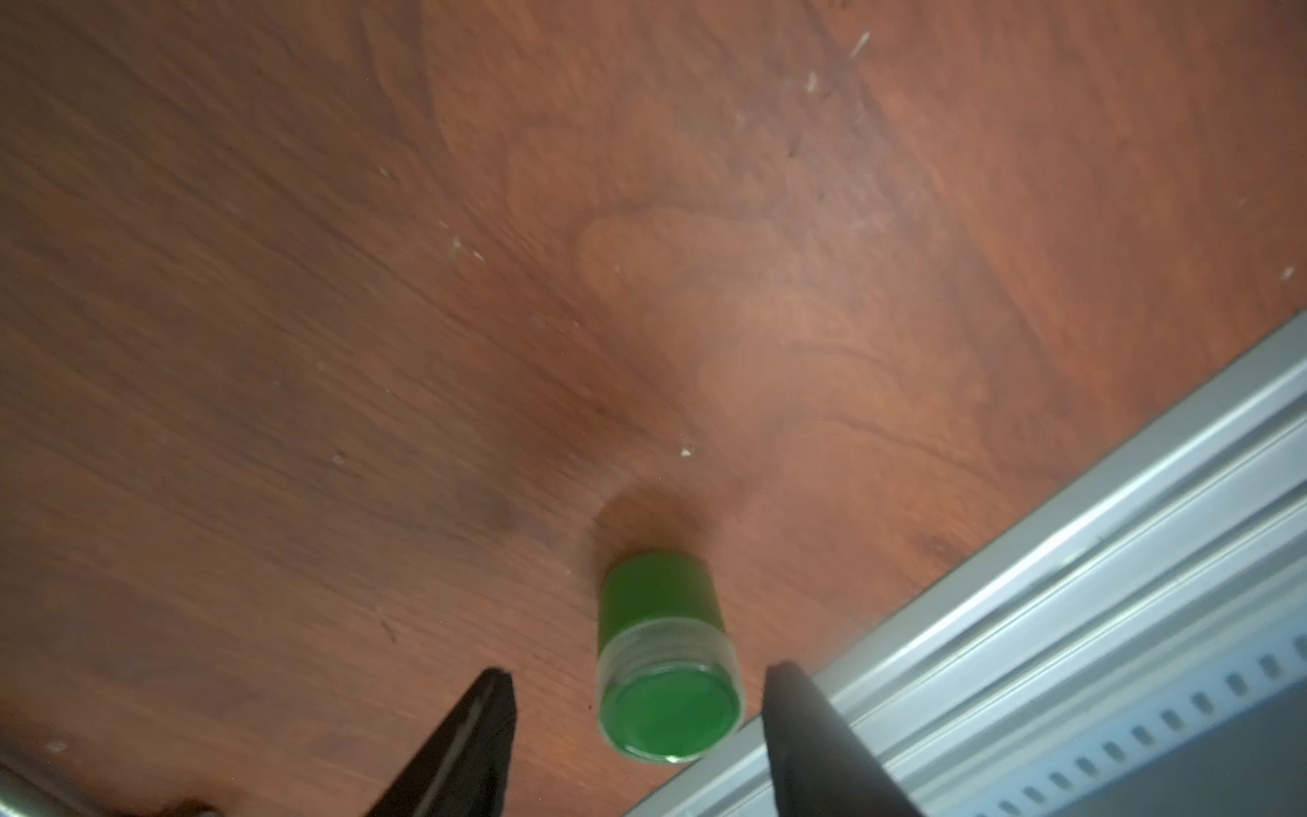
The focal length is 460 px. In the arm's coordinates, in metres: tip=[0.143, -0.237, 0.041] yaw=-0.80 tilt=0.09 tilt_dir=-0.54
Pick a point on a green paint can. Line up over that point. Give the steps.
Green paint can: at (665, 658)
Where the gripper would land: (641, 640)
Offset right in the picture ≈ 0.005 m
Offset up in the picture ≈ -0.001 m
Picture right, in the arm's axes = (cos(yaw), sin(yaw)) = (cos(-0.80), sin(-0.80)) = (0.697, -0.717)
Picture up, in the arm's axes = (-sin(yaw), cos(yaw)) = (0.717, 0.697)
Move = offset right × picture right + offset up × picture up = 0.005 × (0.697, -0.717) + (-0.001) × (0.717, 0.697) = (0.003, -0.004) m
Goal = tip + move = (0.143, -0.237) + (0.003, -0.004) = (0.146, -0.241) m
Length of the move = √(0.003² + (-0.004)²) = 0.005 m
Lined up before the move (within 0.02 m)? 0.005 < 0.02, so yes
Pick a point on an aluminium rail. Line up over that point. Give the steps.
Aluminium rail: at (1062, 565)
Where the gripper would land: (641, 640)
Offset right in the picture ≈ 0.130 m
Offset up in the picture ≈ -0.012 m (measured parallel to the ground, though from here the point appears above the landing spot)
Picture right, in the arm's axes = (cos(yaw), sin(yaw)) = (cos(-0.80), sin(-0.80)) = (0.697, -0.717)
Picture up, in the arm's axes = (-sin(yaw), cos(yaw)) = (0.717, 0.697)
Move = offset right × picture right + offset up × picture up = 0.130 × (0.697, -0.717) + (-0.012) × (0.717, 0.697) = (0.082, -0.102) m
Goal = tip + move = (0.143, -0.237) + (0.082, -0.102) = (0.225, -0.339) m
Length of the move = √(0.082² + (-0.102)²) = 0.131 m
Lined up before the move (within 0.02 m)? 0.131 ≥ 0.02, so no
